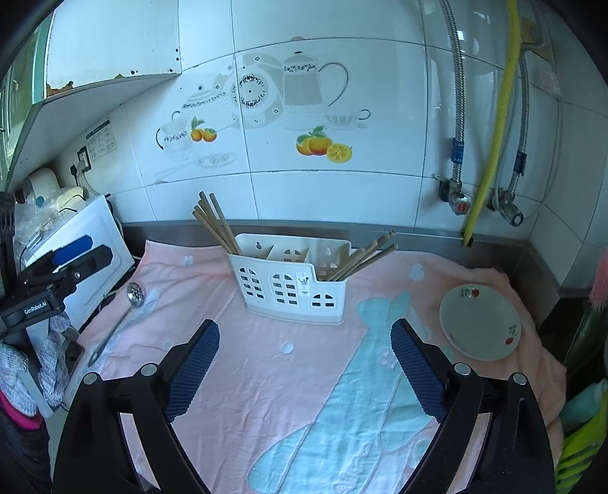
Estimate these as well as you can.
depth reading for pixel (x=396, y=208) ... 17 in
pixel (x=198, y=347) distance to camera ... 3 in
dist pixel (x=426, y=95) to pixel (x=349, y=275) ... 13 in
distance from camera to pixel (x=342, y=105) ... 13 in
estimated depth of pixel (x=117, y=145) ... 17 in
